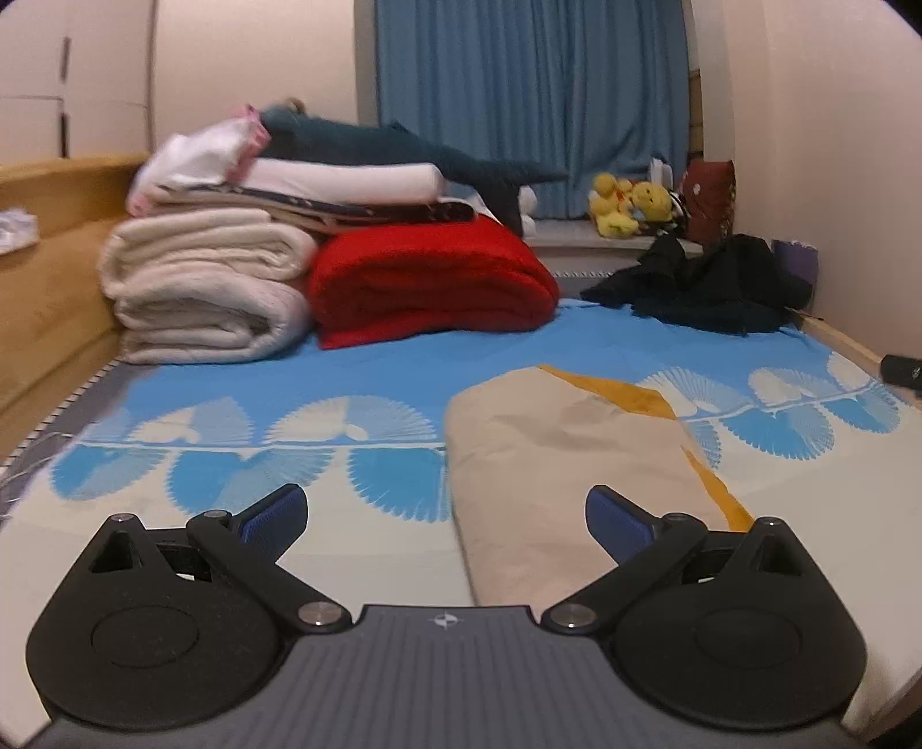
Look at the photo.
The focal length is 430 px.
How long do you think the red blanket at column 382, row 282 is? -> Around 55.7 cm, longest side.
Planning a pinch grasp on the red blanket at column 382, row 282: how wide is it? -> I'd estimate 25.1 cm.
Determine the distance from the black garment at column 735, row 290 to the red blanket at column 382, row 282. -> Straight line: 93.4 cm.
